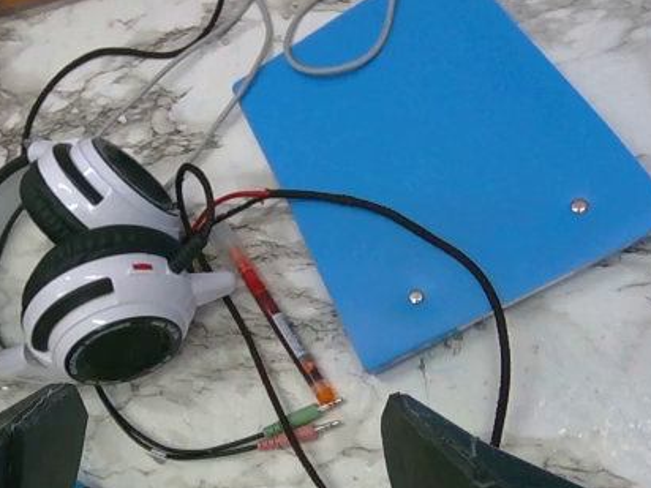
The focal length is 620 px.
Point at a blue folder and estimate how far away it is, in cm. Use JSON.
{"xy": [457, 130], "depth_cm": 33.9}
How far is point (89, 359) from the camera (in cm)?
33.1
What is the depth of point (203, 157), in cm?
42.2
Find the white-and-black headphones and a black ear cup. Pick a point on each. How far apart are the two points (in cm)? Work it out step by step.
White-and-black headphones: at (109, 304), depth ≈ 31.4 cm
Black ear cup: at (109, 240), depth ≈ 32.1 cm
Gap in the image plane ≈ 3.3 cm
Depth gap = 32.1 - 31.4 = 0.7 cm
Straight-line distance = sqrt(gap in the image plane^2 + depth gap^2) = sqrt(3.3^2 + 0.7^2) = 3.4 cm
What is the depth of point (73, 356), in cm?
32.5
